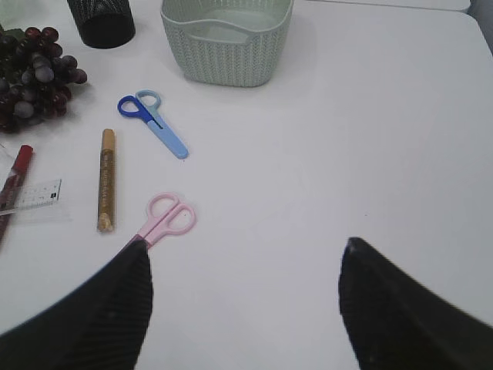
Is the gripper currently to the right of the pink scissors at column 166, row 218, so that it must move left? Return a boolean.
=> True
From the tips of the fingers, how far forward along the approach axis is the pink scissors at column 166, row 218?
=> The pink scissors at column 166, row 218: 22.3 centimeters.
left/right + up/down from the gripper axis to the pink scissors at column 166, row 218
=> You'd move 7.4 centimeters left and 12.5 centimeters down.
